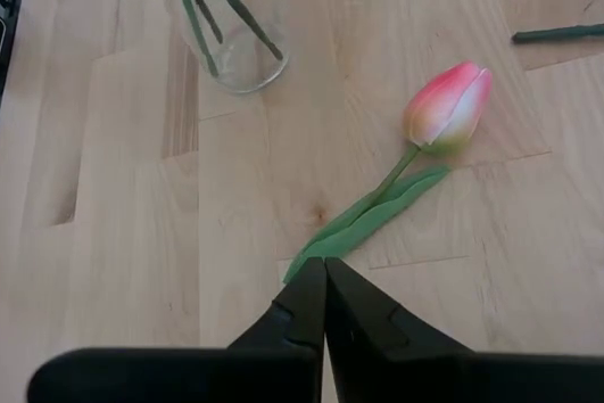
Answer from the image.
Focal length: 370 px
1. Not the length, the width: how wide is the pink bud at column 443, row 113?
2.9 cm
